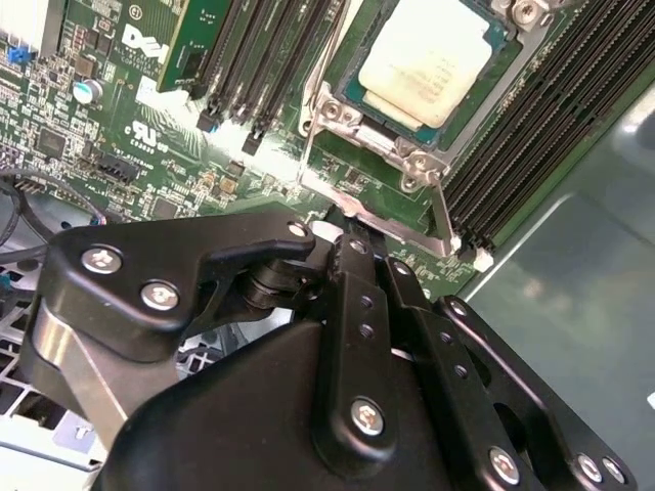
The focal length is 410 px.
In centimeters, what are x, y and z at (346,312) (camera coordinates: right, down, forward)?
(0.4, 1.4, 8.5)

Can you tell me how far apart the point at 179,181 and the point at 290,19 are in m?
0.091

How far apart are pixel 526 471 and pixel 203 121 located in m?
0.156

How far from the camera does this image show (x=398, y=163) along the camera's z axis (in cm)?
18.9

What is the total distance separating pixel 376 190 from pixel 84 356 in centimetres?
15.5

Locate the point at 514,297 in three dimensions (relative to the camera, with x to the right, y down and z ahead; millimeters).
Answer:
(91, 26, 194)

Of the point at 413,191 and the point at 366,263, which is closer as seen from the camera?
the point at 366,263

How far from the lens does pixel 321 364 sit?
0.075 meters

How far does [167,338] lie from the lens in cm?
6.6

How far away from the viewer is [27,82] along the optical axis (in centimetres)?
17.5

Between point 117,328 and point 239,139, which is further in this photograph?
point 239,139

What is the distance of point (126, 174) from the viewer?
0.190 metres

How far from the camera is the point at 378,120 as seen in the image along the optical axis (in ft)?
0.580

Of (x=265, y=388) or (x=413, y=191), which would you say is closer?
(x=265, y=388)

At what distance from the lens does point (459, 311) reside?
11.9 cm

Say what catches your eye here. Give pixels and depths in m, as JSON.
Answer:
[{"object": "cpu cover", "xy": [374, 138], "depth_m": 0.181}]

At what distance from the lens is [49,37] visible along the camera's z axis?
0.161 meters

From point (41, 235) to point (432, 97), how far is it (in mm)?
200
